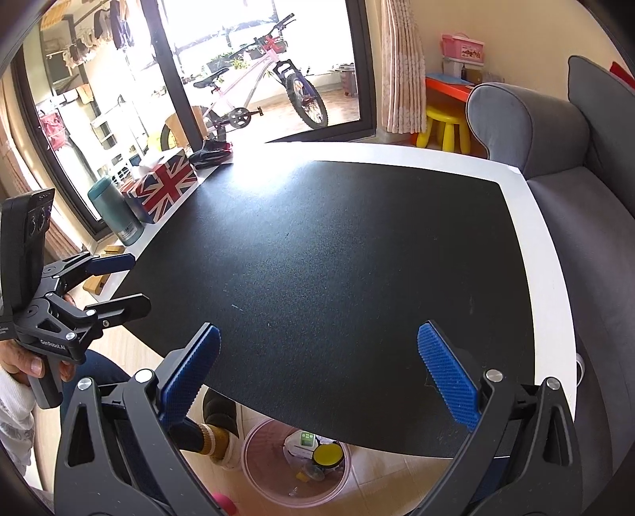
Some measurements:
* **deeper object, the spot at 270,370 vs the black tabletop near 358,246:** black tabletop near 358,246
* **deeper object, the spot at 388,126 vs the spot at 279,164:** spot at 388,126
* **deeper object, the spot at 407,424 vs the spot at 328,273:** spot at 328,273
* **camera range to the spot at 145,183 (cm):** 40.5
